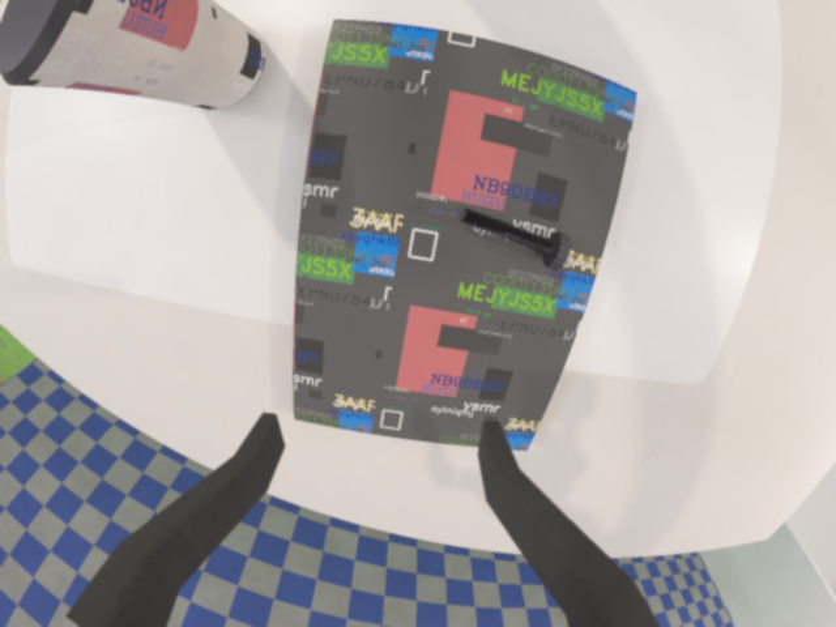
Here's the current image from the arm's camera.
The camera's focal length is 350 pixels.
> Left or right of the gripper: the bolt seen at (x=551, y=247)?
right
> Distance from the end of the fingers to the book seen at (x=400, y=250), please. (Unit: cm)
about 10.6 centimeters
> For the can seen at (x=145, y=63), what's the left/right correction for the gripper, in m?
0.081 meters to the left
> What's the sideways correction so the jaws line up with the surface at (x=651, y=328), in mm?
172 millimeters to the right
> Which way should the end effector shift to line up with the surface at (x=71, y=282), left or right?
left
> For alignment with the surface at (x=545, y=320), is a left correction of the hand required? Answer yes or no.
no
